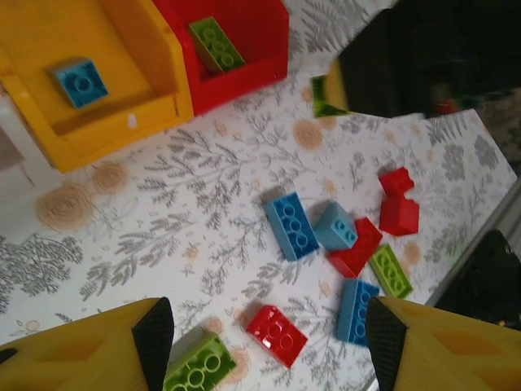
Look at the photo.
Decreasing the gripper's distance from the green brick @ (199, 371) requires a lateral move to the left.
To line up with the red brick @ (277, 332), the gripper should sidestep right.
